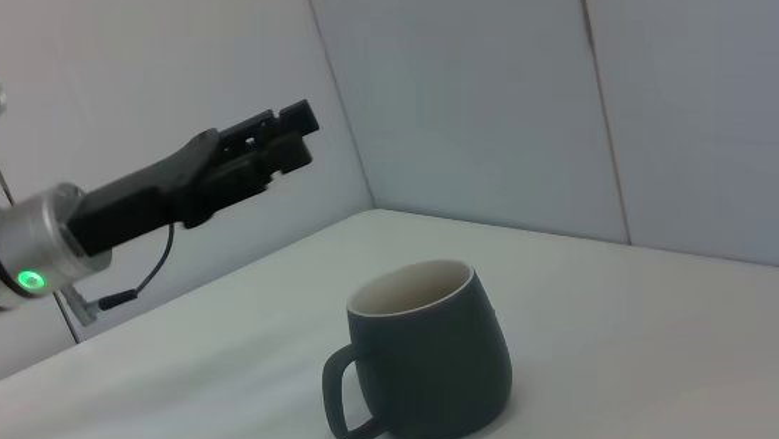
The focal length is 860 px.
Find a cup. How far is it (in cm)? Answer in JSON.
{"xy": [427, 353], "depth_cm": 48.2}
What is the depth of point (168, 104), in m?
0.893
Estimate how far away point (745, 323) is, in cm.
52.9
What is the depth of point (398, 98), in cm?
88.0
